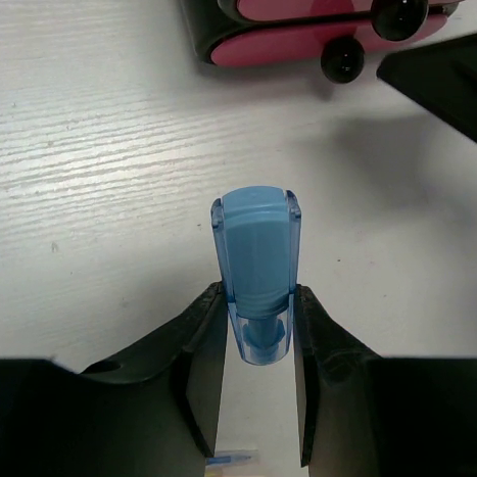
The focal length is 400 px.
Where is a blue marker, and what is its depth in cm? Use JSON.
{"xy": [256, 220], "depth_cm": 11.5}
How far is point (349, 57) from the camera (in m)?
0.264
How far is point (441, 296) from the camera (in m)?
0.358
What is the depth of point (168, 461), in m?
0.072
